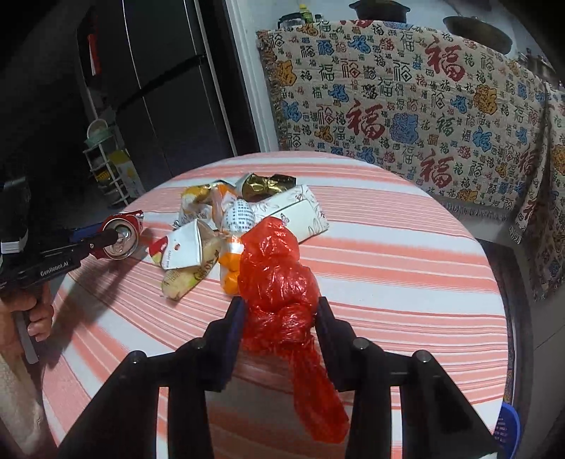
Q: 91 centimeters — is the patterned cloth located at (405, 105) closer than that to the camera? Answer in JSON.
A: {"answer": true}
Q: 20 centimeters — is the knotted red plastic bag located at (278, 282) closer than that to the camera? Answer in JSON.
A: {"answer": true}
Q: 60 centimeters — is the small shelf rack located at (105, 162) closer than that to the camera? Answer in JSON.
A: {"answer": false}
Q: 200 centimeters — is the point at (140, 153) closer than that to the camera? Answer in JSON.
A: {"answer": true}
Q: 56 centimeters — is the white box located at (300, 211) closer than that to the camera? Answer in JSON.
A: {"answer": true}
Q: 9.4 centimeters — is the point at (244, 257) closer than that to the camera? Answer in JSON.
A: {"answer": false}
Q: Distance from the point at (131, 116) to the patterned cloth located at (405, 105), in cm? Answer in JSON.
A: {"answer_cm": 124.1}
